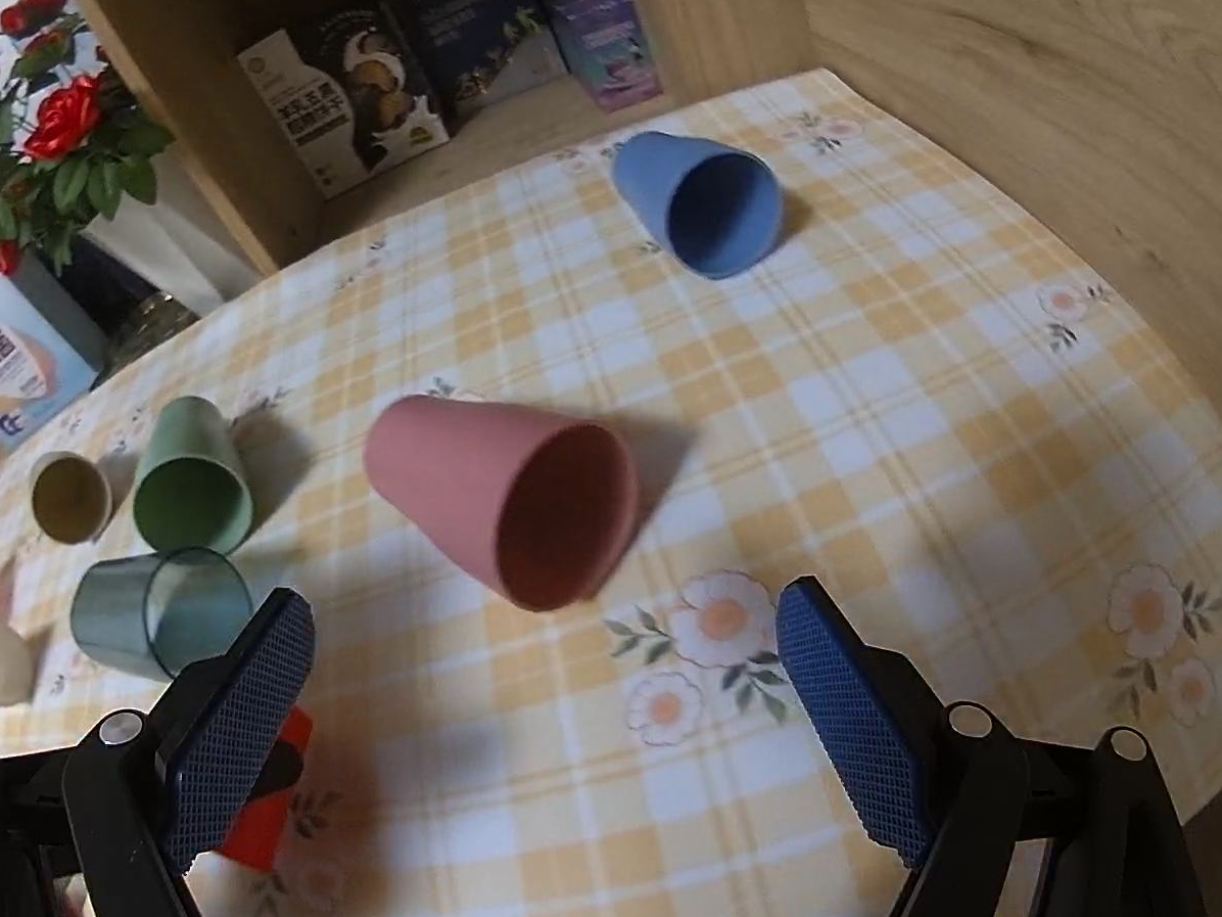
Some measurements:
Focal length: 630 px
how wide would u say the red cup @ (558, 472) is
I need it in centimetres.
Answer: Around 6.3cm across.
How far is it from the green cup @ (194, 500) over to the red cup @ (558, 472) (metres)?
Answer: They're about 0.243m apart.
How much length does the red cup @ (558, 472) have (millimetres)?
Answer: 117mm end to end.
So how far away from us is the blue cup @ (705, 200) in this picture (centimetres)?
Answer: Estimated at 35.4cm.
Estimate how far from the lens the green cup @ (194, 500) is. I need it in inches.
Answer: About 13.9in.
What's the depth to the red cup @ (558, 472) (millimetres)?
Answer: 259mm from the camera.
